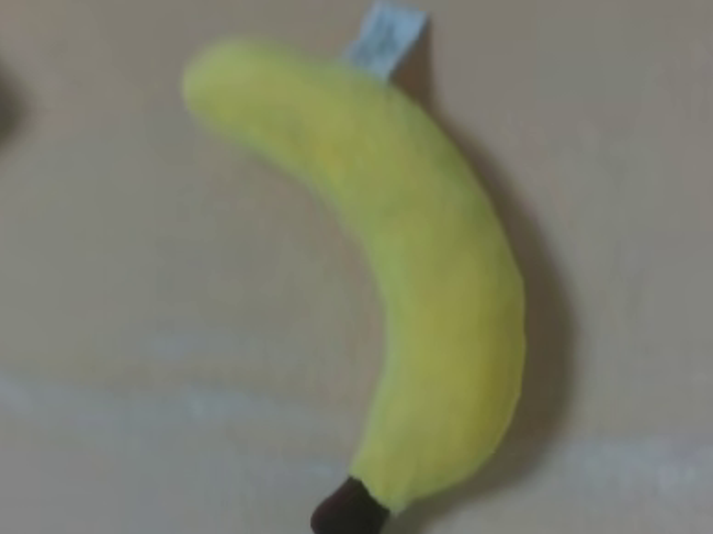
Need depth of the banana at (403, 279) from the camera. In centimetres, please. 34.5 cm
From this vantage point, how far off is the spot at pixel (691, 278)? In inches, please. 15.0 in
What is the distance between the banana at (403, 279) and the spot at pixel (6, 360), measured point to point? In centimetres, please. 15.0 cm
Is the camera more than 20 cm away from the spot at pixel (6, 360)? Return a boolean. true
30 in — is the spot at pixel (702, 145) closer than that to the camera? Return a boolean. true
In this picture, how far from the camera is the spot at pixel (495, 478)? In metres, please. 0.378 m
